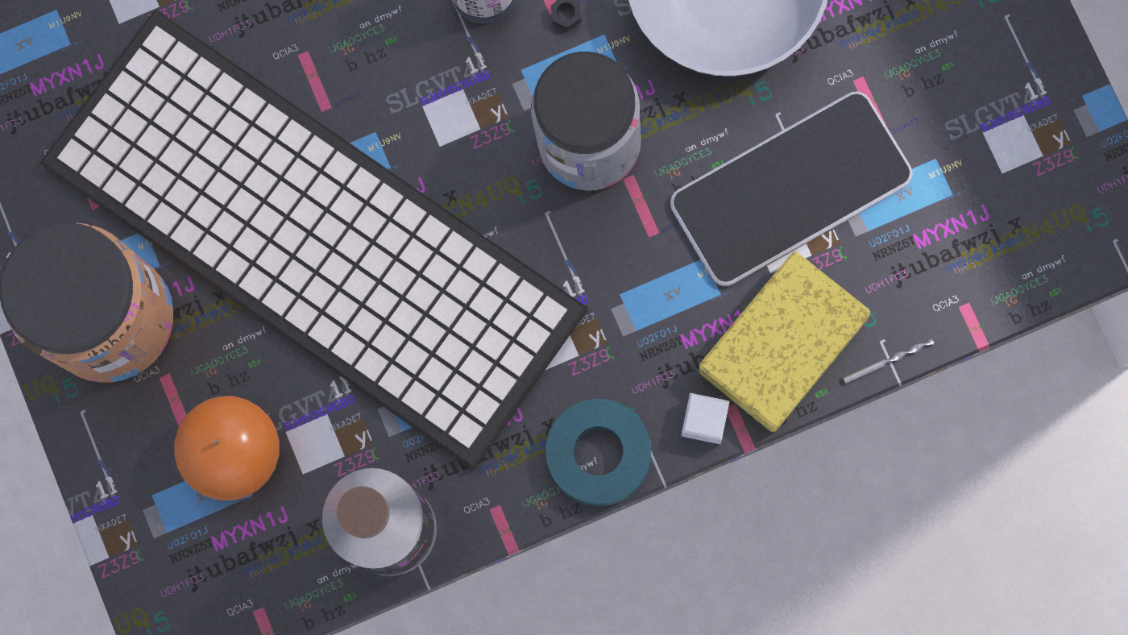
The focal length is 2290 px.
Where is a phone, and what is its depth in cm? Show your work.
Location: (790, 188)
Edges: (692, 244), (889, 132)
Size in pixels = sqrt((889 - 692)^2 + (244 - 132)^2) = 227 px
Real size: about 15.1 cm
Depth = focal length * real size / size in pixels = 2290 * 15.1 / 227 = 152.3 cm
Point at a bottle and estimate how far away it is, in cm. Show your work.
Location: (379, 522)
Edges: (357, 566), (401, 479)
Size in pixels = sqrt((401 - 357)^2 + (566 - 479)^2) = 97 px
Real size: about 5.9 cm
Depth = focal length * real size / size in pixels = 2290 * 5.9 / 97 = 139.3 cm
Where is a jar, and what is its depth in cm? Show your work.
Location: (586, 120)
Edges: (534, 123), (639, 118)
Size in pixels = sqrt((639 - 534)^2 + (123 - 118)^2) = 105 px
Real size: about 6.7 cm
Depth = focal length * real size / size in pixels = 2290 * 6.7 / 105 = 146.1 cm
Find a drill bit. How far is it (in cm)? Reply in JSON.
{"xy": [884, 362], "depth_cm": 149.4}
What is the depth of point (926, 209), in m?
1.514
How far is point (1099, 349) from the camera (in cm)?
219.4
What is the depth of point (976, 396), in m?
2.192
